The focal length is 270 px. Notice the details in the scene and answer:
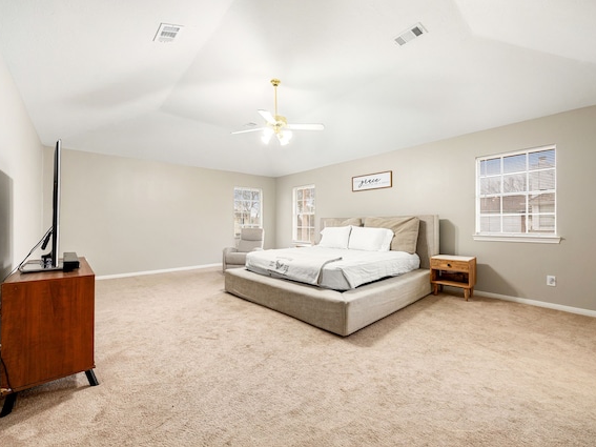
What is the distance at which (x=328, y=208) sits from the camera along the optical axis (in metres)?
6.21

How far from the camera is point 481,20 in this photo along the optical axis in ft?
7.89

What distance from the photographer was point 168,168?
599cm

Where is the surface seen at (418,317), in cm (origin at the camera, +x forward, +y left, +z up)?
(312, -141, -109)

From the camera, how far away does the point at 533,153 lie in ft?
11.7

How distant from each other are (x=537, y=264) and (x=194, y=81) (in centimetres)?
504

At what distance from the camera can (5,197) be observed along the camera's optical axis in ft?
7.87

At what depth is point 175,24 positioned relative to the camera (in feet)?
8.11

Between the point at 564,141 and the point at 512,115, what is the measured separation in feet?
2.20

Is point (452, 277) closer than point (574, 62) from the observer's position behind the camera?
No

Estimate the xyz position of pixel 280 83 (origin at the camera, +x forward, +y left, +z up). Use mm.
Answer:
(3549, 228, 1819)

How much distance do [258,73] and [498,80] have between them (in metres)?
2.82

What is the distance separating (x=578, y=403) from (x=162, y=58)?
4.48 meters

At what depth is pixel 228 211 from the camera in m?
6.87

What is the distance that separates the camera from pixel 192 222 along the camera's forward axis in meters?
6.33

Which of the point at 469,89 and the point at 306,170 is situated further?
the point at 306,170

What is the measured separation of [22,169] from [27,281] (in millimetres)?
2302

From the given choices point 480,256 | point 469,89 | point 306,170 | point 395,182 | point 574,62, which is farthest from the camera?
point 306,170

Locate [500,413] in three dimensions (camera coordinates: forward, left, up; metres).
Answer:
(1.54, -1.18, -1.10)

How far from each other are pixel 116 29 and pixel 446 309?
452cm

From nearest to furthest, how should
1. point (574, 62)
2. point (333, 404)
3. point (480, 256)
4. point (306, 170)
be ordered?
point (333, 404) → point (574, 62) → point (480, 256) → point (306, 170)

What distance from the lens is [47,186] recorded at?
477 centimetres

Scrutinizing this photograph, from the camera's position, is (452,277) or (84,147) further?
(84,147)
